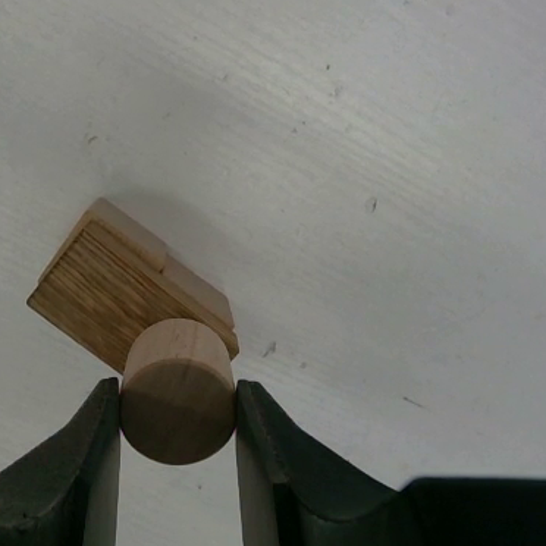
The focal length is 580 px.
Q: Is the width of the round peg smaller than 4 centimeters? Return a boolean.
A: True
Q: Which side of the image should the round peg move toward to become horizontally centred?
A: Right
